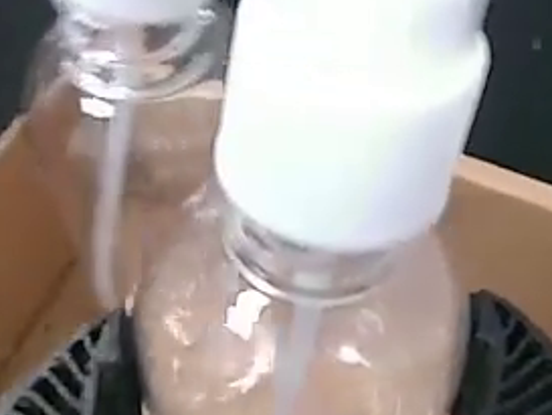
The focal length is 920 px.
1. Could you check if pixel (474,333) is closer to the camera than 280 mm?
yes
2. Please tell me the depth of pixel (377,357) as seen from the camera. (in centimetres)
10.9 cm
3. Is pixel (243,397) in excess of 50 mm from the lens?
yes
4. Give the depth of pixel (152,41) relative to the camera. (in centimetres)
13.6 cm
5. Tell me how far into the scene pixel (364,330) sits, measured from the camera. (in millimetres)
107 mm
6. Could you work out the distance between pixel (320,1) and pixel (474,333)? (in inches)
2.5 in
